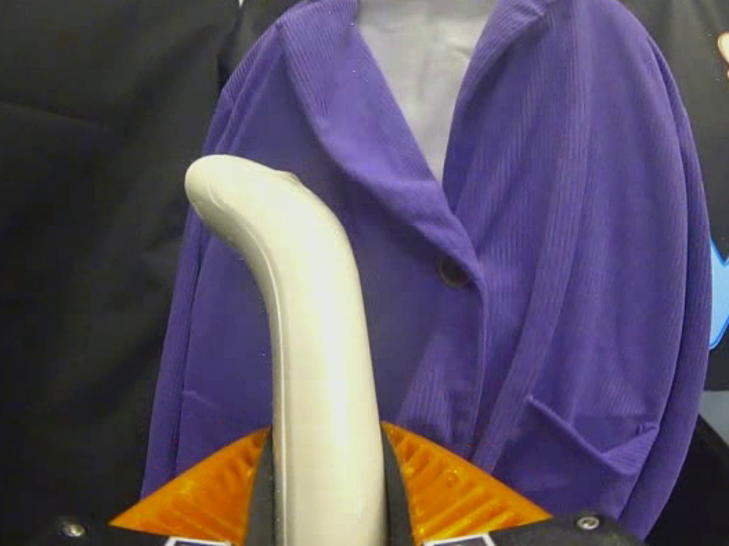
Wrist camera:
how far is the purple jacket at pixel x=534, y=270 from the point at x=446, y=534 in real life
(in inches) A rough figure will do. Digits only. 7
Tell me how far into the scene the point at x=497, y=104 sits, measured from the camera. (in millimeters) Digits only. 255
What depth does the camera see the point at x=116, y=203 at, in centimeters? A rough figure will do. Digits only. 77
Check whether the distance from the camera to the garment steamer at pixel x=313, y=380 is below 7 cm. no
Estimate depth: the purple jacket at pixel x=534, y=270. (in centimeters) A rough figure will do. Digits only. 24
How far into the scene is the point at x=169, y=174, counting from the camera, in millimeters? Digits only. 876
